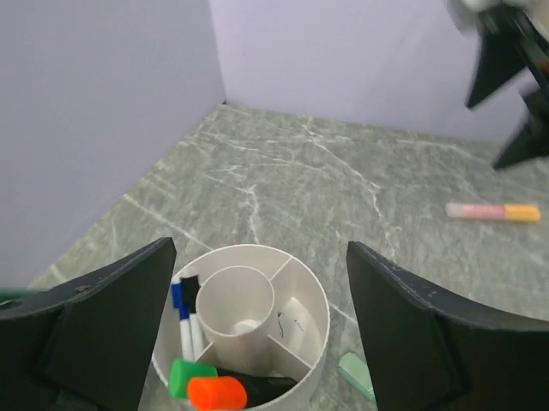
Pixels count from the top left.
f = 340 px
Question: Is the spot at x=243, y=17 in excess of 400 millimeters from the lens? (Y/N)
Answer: Y

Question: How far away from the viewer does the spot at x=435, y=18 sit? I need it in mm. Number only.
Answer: 523

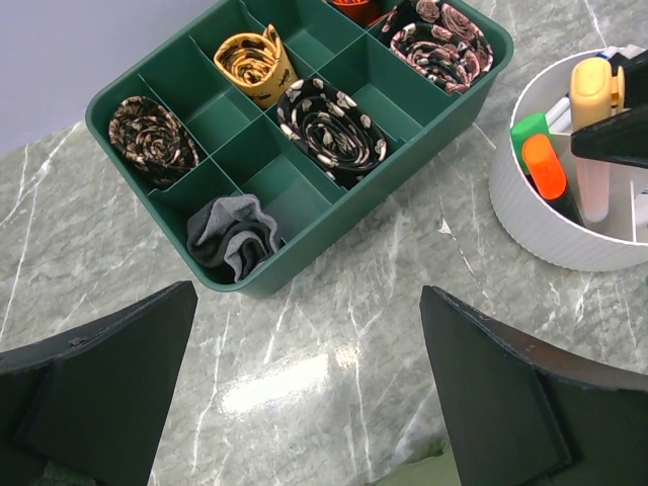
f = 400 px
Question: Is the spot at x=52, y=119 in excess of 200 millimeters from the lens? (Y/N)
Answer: Y

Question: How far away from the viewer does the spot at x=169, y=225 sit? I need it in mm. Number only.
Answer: 308

